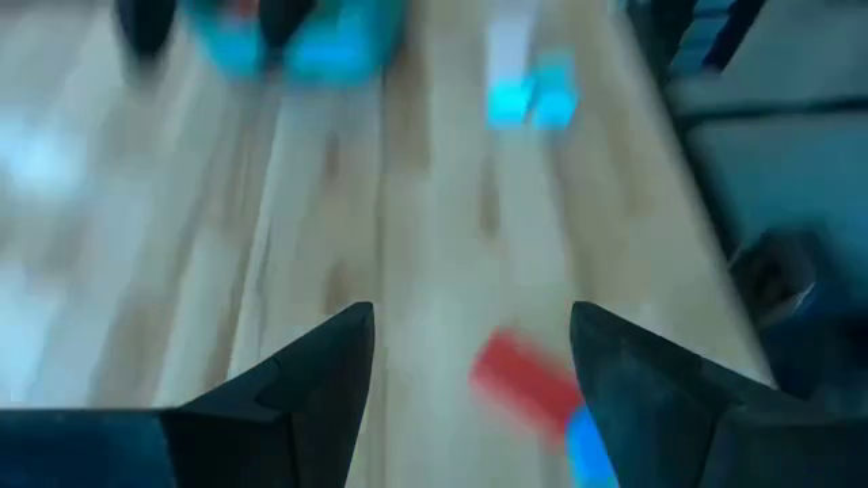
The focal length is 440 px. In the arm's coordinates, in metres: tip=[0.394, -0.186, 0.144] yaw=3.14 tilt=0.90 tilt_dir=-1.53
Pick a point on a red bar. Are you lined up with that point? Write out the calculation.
Red bar: pixel (522, 380)
Spot straight below the gripper: (472, 430)
Gap right in the picture ≈ 0.028 m
Gap up in the picture ≈ 0.023 m
Picture right, in the arm's axes = (cos(yaw), sin(yaw)) = (cos(3.14), sin(3.14)) = (-1.000, 0.002)
Picture up, in the arm's axes = (-sin(yaw), cos(yaw)) = (-0.002, -1.000)
Move = gap right × picture right + gap up × picture up = 0.028 × (-1.000, 0.002) + 0.023 × (-0.002, -1.000) = (-0.028, -0.023) m
Target = tip + move = (0.394, -0.186) + (-0.028, -0.023) = (0.366, -0.209) m
Distance to move = √((-0.028)² + (-0.023)²) = 0.036 m
Lined up (within 0.02 m)? 0.036 ≥ 0.02, so no
